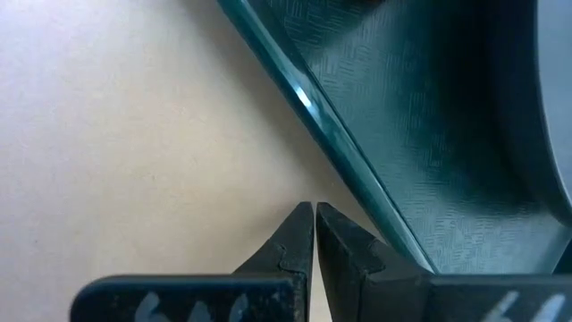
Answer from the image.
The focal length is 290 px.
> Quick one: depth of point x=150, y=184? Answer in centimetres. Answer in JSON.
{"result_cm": 9.3}
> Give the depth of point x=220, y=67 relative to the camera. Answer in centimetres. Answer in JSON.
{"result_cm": 9.8}
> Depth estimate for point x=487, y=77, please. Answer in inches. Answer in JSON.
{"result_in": 5.3}
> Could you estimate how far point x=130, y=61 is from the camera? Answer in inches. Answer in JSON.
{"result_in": 3.4}
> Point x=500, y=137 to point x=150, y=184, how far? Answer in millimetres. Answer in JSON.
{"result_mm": 160}
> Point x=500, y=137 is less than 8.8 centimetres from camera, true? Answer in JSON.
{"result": false}
